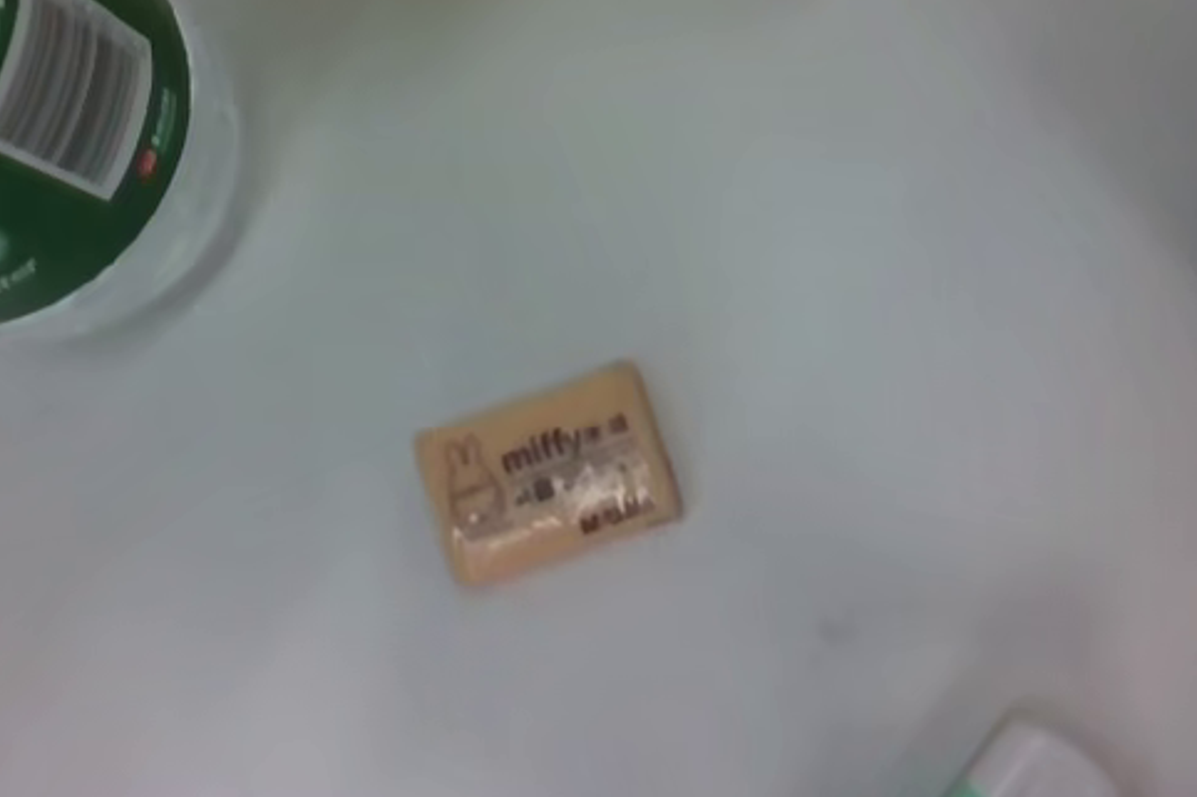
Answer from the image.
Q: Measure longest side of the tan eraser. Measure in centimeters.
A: 3.2
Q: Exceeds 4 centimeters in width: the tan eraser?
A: No
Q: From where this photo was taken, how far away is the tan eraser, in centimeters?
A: 19.9
